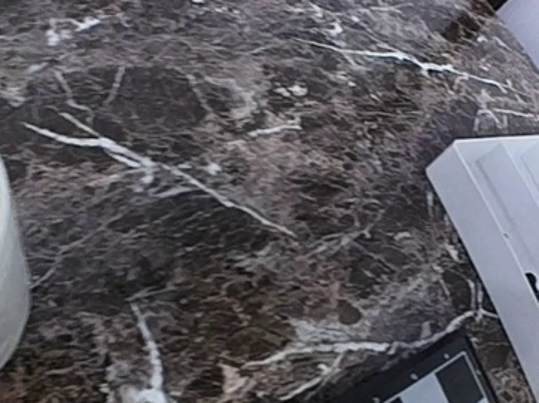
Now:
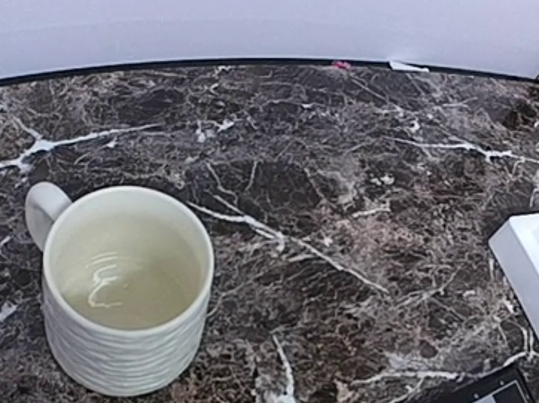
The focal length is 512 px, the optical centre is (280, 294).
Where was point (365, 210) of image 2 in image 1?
[267, 127]
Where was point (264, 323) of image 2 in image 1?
[120, 286]
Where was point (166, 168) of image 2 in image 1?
[1, 81]
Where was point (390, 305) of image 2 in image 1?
[298, 254]
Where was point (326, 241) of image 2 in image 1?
[212, 169]
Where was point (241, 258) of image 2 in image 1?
[92, 195]
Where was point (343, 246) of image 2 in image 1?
[234, 174]
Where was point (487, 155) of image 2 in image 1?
[424, 67]
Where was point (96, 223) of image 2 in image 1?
out of view
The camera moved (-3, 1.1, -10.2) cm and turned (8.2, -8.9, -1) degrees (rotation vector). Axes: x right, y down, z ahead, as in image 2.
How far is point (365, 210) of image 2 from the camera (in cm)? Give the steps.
Same point in image 1: (267, 127)
Lens distortion: too large to triangulate
Depth ~ 43.9 cm
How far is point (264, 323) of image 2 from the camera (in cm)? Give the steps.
Same point in image 1: (120, 286)
Lens distortion: too large to triangulate
Depth ~ 35.5 cm
